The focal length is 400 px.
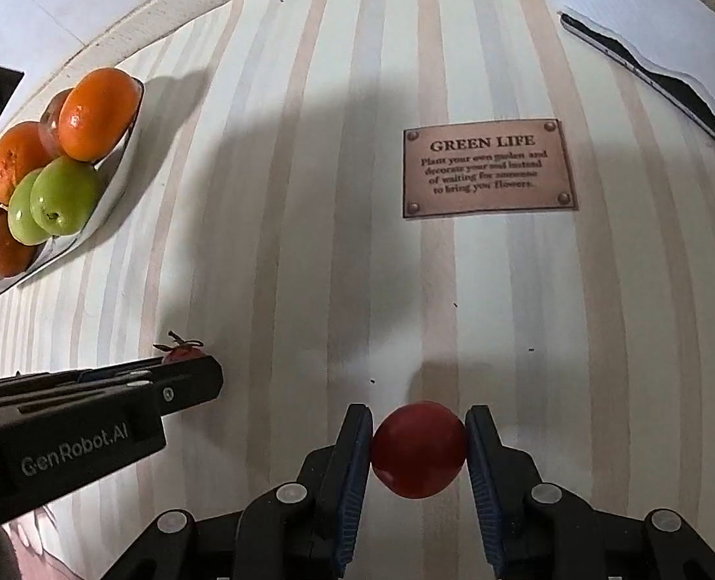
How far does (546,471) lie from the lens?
0.12 meters

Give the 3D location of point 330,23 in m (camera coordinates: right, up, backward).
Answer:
(-0.025, 0.179, -0.229)

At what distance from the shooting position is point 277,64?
232 millimetres

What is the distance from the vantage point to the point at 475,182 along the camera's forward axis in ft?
0.54

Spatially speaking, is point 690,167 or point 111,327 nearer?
point 690,167

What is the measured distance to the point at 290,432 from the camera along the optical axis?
6.39 inches

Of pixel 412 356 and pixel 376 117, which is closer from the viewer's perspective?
pixel 412 356

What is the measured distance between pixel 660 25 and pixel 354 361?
23.5cm

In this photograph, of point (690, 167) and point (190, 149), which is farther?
point (190, 149)

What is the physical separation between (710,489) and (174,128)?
0.36 metres

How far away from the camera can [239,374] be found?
0.18 metres

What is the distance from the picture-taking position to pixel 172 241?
21.7cm

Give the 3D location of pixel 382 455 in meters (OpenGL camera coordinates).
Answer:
(0.006, -0.045, -0.103)

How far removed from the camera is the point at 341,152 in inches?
7.53

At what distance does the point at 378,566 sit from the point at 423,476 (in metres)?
0.07

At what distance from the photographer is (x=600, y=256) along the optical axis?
13.8 cm

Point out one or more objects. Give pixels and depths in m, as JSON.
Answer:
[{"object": "brown sign", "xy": [487, 172], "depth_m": 0.163}]

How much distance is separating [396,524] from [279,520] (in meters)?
0.09
